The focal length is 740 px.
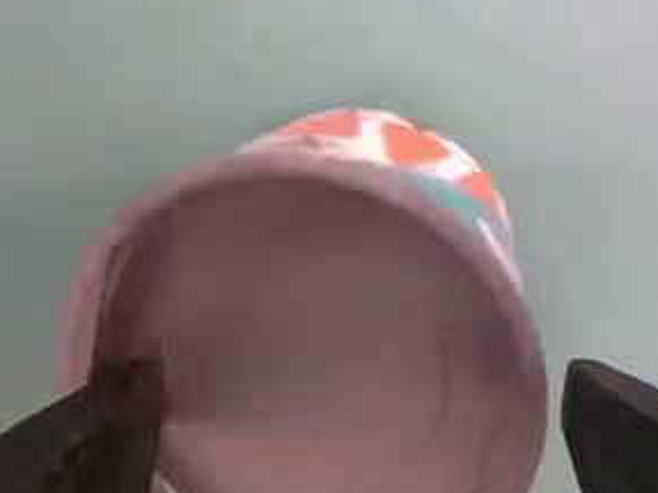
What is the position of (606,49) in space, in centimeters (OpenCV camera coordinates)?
(5.3, -3.8, 14.4)

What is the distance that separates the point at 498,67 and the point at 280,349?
3.01 inches

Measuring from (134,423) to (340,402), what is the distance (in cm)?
2.8

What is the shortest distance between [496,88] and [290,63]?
0.040 metres

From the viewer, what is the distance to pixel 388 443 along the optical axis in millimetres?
103

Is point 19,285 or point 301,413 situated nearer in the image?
point 301,413

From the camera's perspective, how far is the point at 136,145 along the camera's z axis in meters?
0.144

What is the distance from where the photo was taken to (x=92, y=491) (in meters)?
0.078

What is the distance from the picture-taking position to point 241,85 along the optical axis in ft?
0.466

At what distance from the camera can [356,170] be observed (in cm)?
8.7

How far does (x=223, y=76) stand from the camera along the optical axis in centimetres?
14.1

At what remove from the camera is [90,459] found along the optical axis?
3.02 inches

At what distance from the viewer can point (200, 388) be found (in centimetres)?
10.0

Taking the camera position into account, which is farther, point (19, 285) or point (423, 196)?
point (19, 285)

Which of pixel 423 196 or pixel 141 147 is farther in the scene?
pixel 141 147

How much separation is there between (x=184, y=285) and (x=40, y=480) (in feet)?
0.114

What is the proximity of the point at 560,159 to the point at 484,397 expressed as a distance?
0.067 meters

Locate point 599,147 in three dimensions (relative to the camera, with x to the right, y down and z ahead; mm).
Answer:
(53, -19, 149)

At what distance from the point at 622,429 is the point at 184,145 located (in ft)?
0.306

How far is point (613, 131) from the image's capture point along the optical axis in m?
0.149

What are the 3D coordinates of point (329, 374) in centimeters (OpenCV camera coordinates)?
(0.0, 1.7, 10.0)
